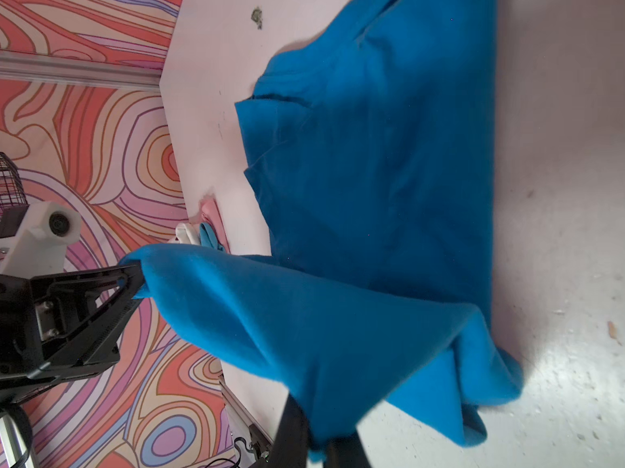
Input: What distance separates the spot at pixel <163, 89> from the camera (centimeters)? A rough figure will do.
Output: ~61 cm
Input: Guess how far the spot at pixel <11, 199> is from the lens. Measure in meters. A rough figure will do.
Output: ~0.51 m
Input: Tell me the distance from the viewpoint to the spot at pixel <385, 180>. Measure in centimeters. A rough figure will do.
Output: ~17 cm
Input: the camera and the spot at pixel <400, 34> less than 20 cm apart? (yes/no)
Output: Yes
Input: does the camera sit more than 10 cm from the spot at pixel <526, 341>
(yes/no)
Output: Yes
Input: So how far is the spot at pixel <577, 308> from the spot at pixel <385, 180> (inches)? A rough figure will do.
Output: ~4 in
